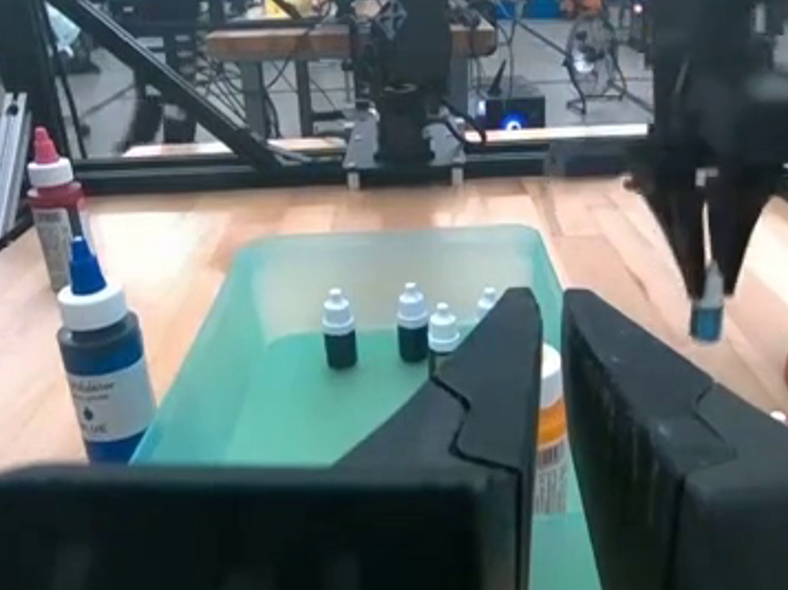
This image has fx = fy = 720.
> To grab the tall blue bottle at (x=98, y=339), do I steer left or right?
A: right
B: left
B
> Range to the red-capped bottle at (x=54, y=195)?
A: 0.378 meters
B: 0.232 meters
A
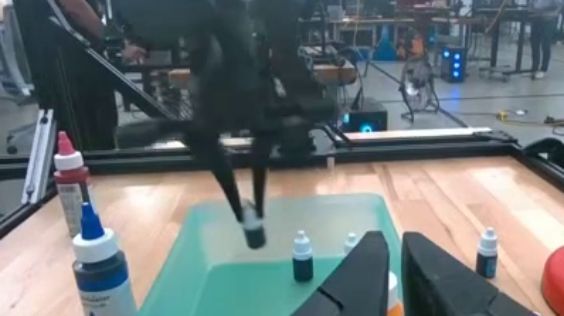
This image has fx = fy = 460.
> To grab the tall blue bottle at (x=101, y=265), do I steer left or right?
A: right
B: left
B
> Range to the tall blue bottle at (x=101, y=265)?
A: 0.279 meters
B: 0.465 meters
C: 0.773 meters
A
